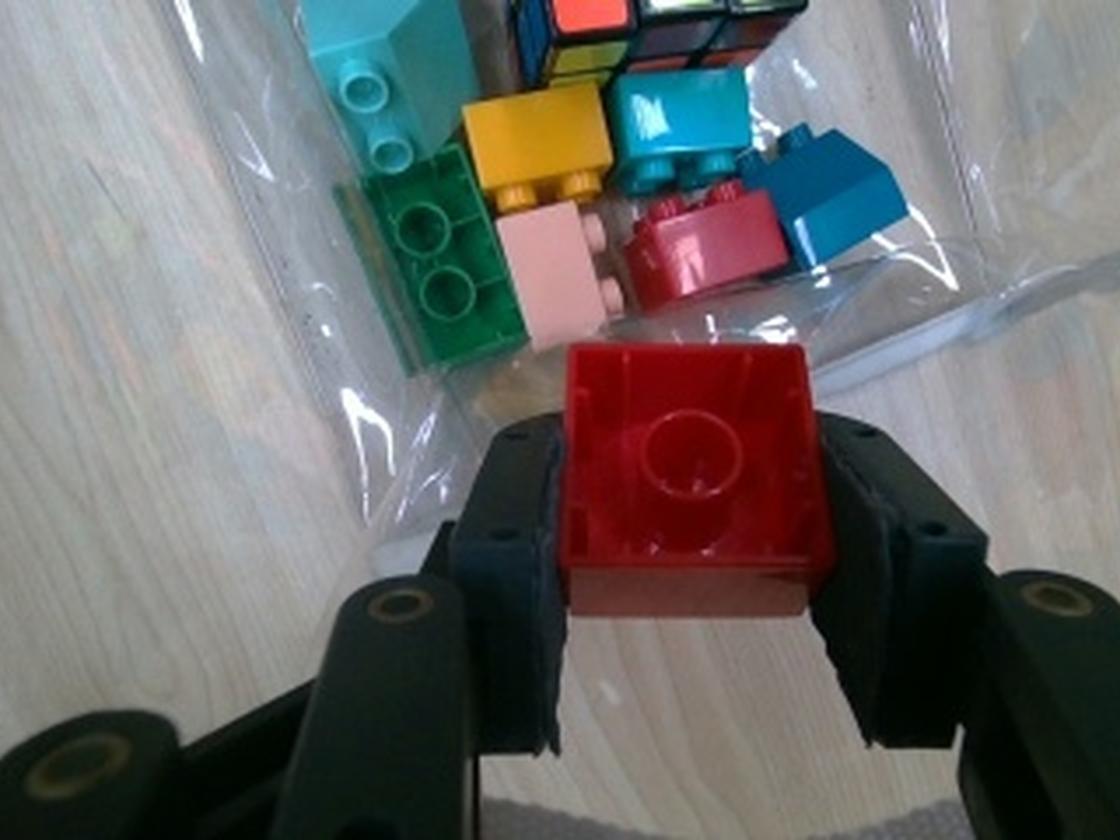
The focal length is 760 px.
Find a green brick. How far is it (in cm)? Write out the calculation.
Position in the image: (439, 253)
Opposite edges: (371, 288), (496, 241)
Apparent size = sqrt((496 - 371)^2 + (288 - 241)^2) = 134 px
Physical size ≈ 3.2 cm
Depth = focal length * physical size / apparent size = 760 * 3.2 / 134 = 18.1 cm
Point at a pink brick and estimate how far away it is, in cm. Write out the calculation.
Position in the image: (558, 267)
Opposite edges: (515, 285), (592, 264)
Apparent size = sqrt((592 - 515)^2 + (285 - 264)^2) = 80 px
Physical size ≈ 1.9 cm
Depth = focal length * physical size / apparent size = 760 * 1.9 / 80 = 18.1 cm
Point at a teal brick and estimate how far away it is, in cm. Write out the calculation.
Position in the image: (680, 120)
Opposite edges: (614, 135), (750, 126)
Apparent size = sqrt((750 - 614)^2 + (135 - 126)^2) = 136 px
Physical size ≈ 3.3 cm
Depth = focal length * physical size / apparent size = 760 * 3.3 / 136 = 18.4 cm
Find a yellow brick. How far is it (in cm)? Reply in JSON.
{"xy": [537, 145], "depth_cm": 17.3}
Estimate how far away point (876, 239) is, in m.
0.223
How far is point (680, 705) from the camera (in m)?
0.228
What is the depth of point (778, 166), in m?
0.196
